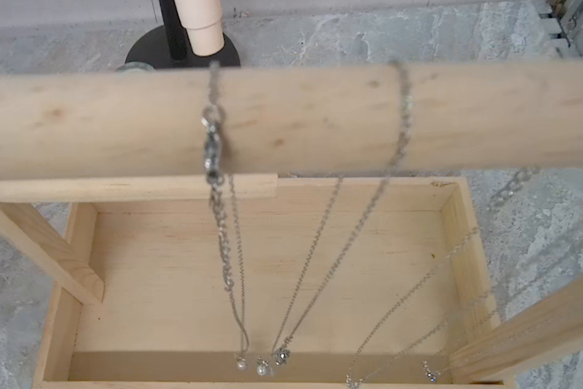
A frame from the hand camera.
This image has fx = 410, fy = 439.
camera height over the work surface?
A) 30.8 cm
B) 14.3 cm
A
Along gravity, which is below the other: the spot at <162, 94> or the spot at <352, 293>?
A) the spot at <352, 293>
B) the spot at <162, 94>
A
